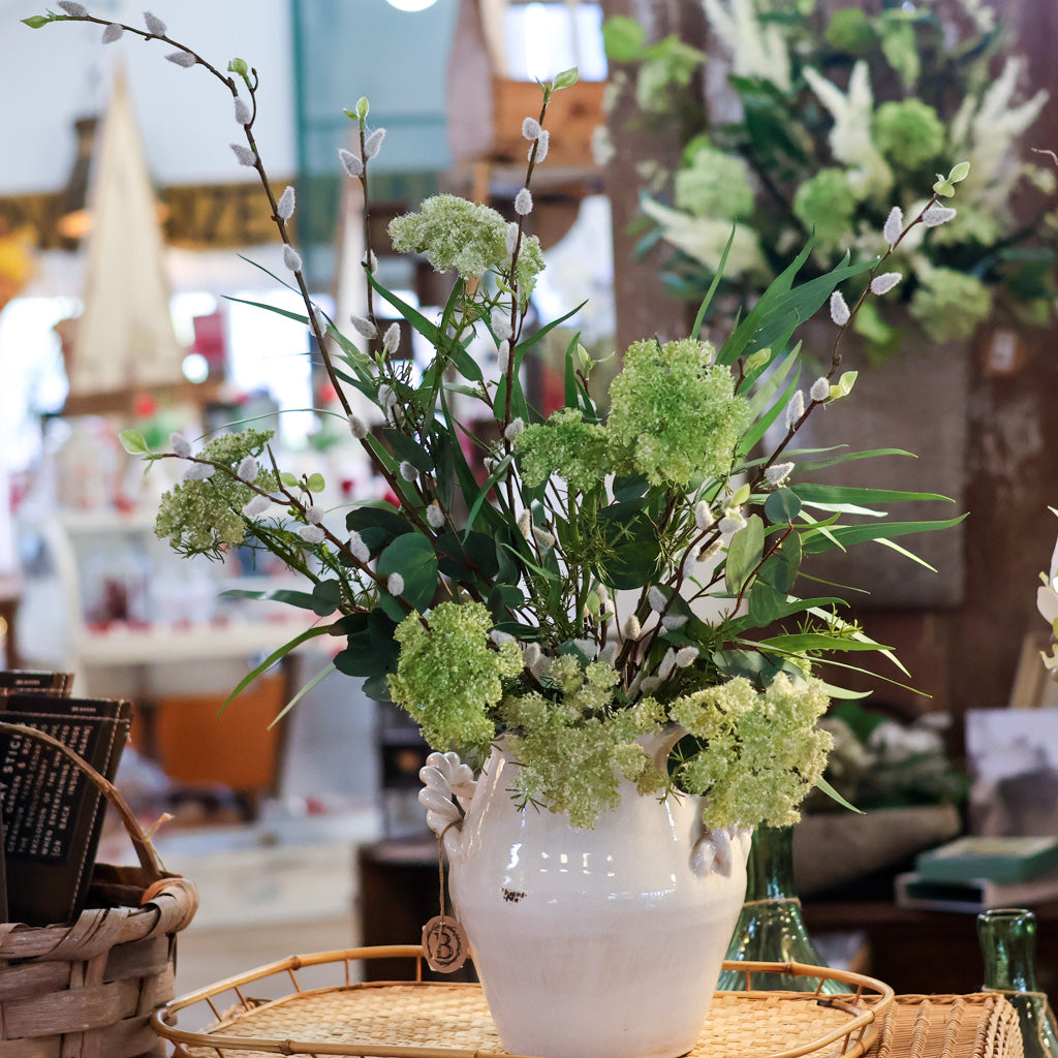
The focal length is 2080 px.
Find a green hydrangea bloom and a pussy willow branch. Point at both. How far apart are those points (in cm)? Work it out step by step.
Green hydrangea bloom: pixel (579, 748), depth ≈ 144.3 cm
Pussy willow branch: pixel (277, 222), depth ≈ 143.0 cm
Offset across the image ≈ 41.8 cm
Depth offset = 144.3 − 143.0 = 1.3 cm
Distance = √(offset across the image² + depth offset²) = √(41.8² + 1.3²) = 41.8 cm
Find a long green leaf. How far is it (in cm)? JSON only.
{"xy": [873, 533], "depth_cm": 149.3}
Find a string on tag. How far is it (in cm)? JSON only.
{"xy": [443, 925], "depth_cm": 164.3}
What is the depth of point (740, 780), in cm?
142.1
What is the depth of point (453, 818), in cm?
161.0
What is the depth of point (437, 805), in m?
1.603
